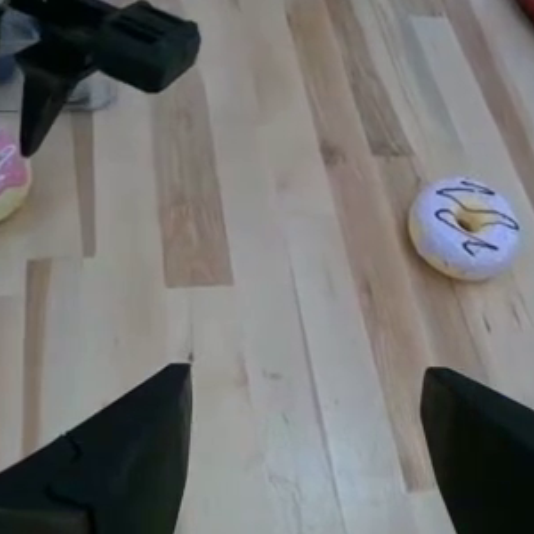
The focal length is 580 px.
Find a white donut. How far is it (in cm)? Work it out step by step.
Pixel: (461, 218)
Endpoints: (413, 204), (515, 255)
Span in the image = √((515 - 413)² + (255 - 204)²) = 114 px
Real span ≈ 8.2 cm
Depth = focal length × real span / span in the image = 580 × 8.2 / 114 = 41.7 cm
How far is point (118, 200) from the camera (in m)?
0.41
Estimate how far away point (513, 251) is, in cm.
42.0
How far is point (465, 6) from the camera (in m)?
0.60
